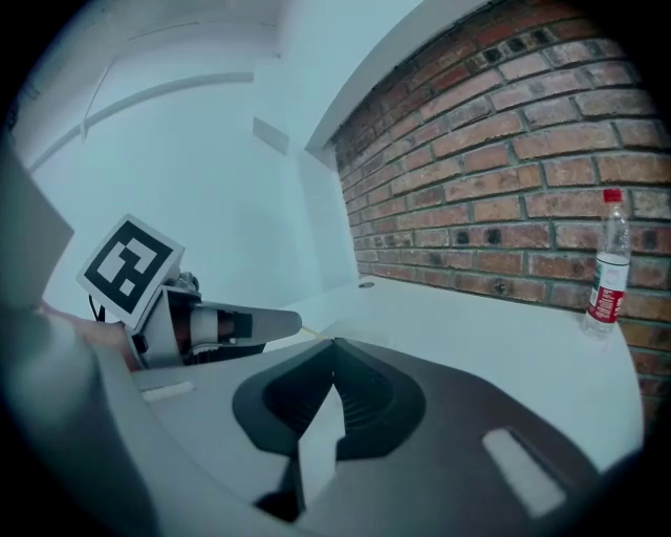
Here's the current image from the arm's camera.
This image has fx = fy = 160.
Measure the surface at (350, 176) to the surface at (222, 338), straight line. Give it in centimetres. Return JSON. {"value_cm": 72.7}
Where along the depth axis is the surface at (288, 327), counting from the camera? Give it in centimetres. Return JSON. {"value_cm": 14.7}
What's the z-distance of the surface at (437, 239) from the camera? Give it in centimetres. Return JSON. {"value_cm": 39.5}
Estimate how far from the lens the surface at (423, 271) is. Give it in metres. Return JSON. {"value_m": 0.462}
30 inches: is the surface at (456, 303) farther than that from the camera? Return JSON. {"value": false}
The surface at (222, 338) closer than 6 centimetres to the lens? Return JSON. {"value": false}
